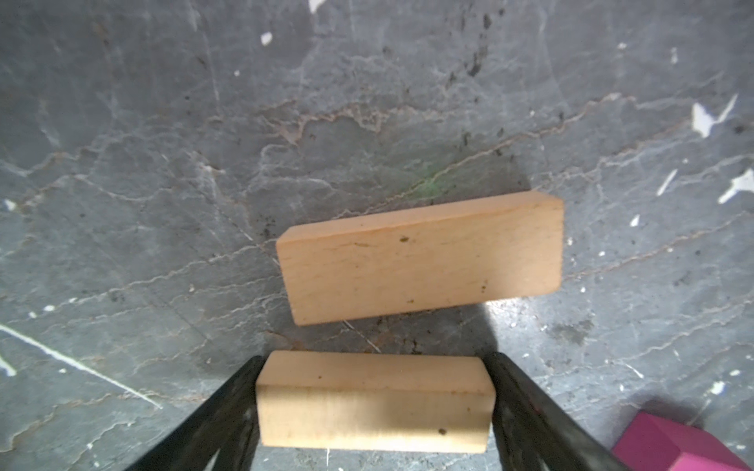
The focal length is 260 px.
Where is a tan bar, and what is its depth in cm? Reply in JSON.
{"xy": [373, 407], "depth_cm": 8.0}
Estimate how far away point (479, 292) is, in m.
0.073
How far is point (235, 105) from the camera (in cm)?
7.5
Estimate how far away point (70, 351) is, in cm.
9.7
